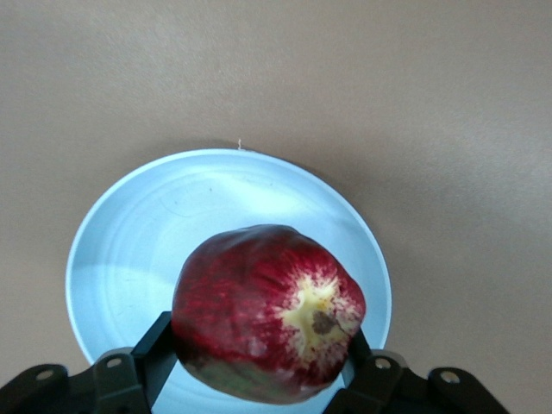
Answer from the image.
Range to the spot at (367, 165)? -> ~20.4 cm.
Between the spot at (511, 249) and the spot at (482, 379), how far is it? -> ~10.4 cm.
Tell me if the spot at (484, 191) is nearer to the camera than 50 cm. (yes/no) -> Yes.
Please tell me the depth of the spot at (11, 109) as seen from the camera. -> ~20.0 cm.
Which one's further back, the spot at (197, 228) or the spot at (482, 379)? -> The spot at (482, 379).
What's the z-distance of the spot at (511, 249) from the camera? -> ~21.7 cm.
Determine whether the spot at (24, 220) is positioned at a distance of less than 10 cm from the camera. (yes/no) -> No.
